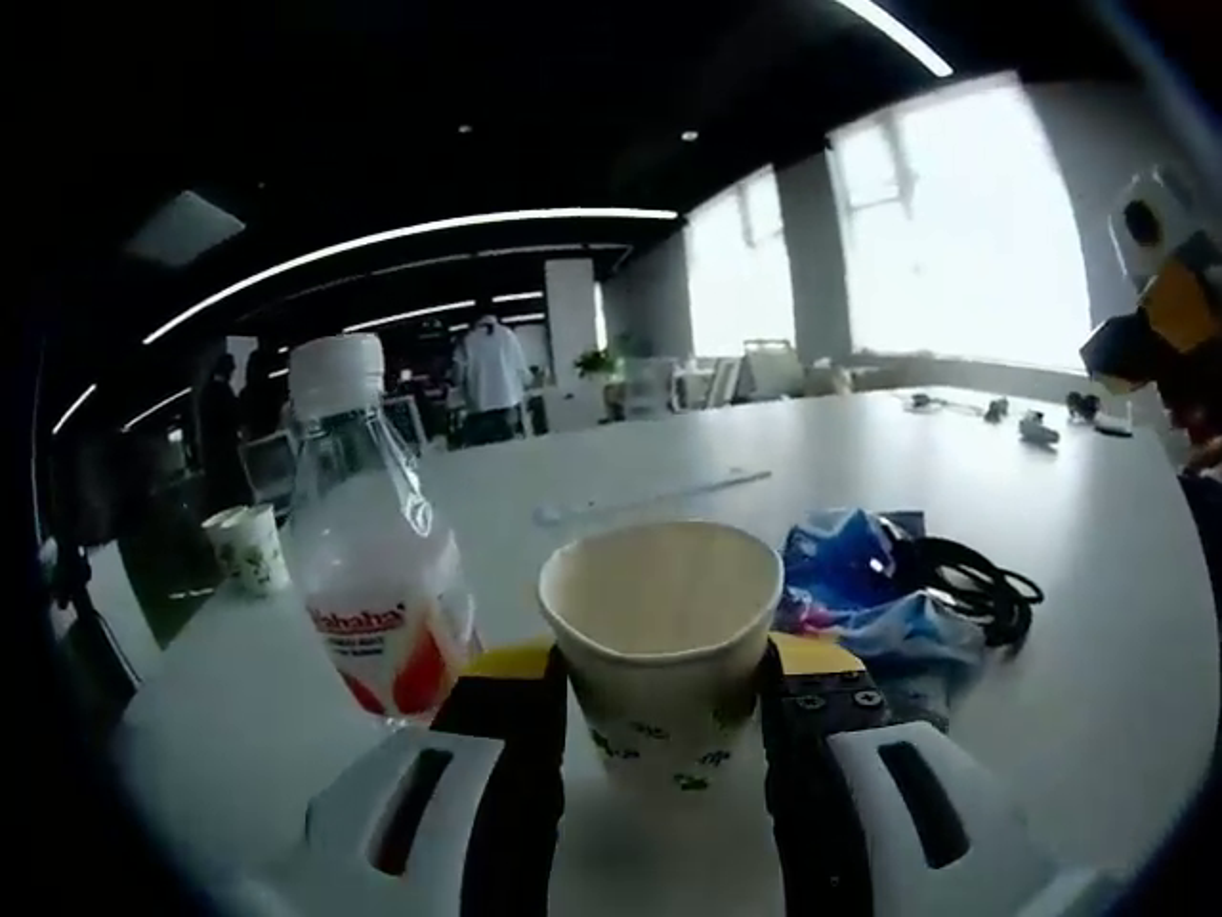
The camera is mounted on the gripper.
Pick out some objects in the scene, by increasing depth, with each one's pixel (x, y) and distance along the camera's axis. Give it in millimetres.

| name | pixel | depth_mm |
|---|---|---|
| clear plastic bottle | [377, 570] | 86 |
| blue plastic package | [839, 564] | 226 |
| white plastic stick | [547, 514] | 439 |
| white coat | [491, 363] | 2475 |
| green potted plant | [594, 362] | 3475 |

